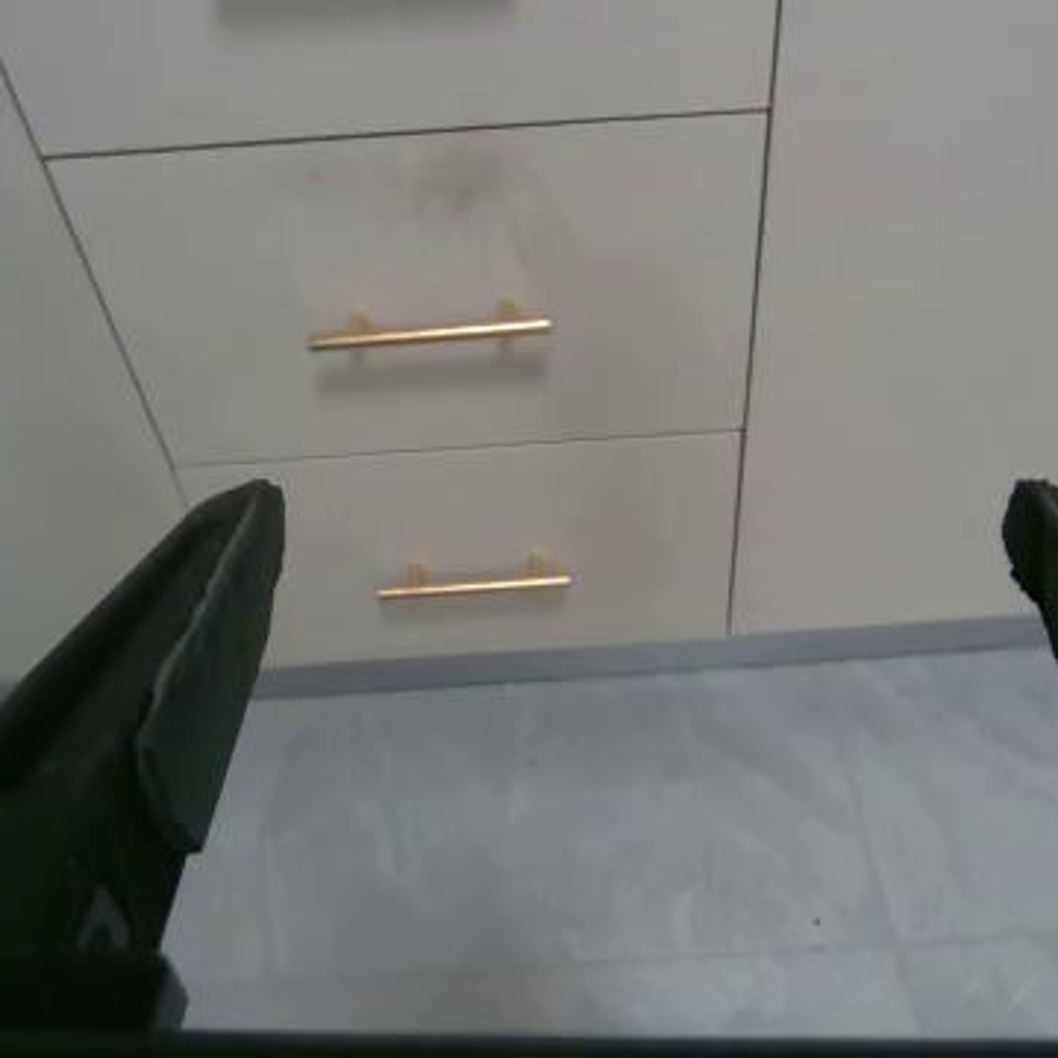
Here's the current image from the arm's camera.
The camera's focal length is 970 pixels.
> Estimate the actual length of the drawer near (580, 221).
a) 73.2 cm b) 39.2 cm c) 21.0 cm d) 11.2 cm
b
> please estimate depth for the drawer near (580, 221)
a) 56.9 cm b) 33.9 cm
a
